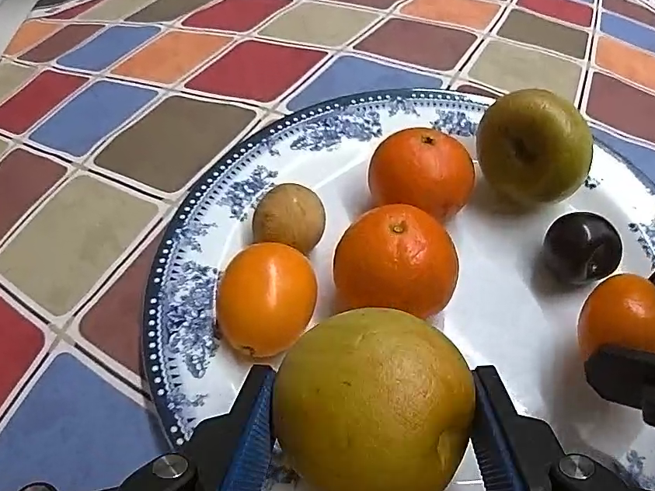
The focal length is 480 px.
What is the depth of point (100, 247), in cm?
18.3
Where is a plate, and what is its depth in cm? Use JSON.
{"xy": [192, 287], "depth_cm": 15.8}
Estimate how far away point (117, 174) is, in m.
0.211
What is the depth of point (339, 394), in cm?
8.8
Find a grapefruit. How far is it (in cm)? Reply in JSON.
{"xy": [373, 412], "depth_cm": 8.7}
